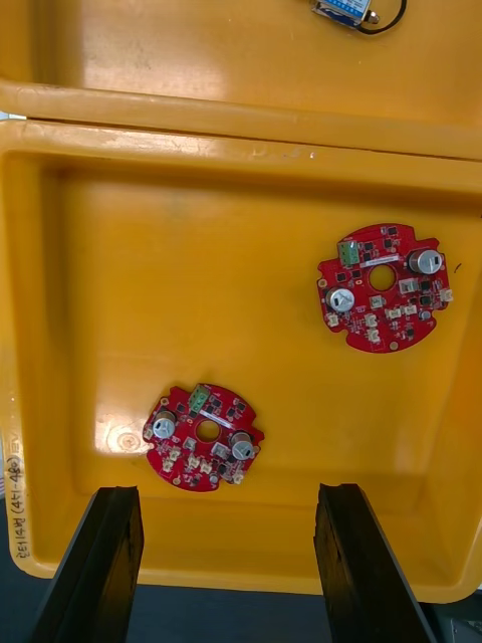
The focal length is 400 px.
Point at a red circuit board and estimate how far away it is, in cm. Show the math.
Pixel: (396, 317)
Edge pixels: (320, 300), (447, 276)
Size in the image = √((447 - 320)² + (300 - 276)²) = 129 px
Real size ≈ 9.1 cm
Depth = focal length · real size / size in the image = 400 · 9.1 / 129 = 28.2 cm
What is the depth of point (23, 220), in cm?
22.9
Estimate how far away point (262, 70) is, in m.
0.245
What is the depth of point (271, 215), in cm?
27.0
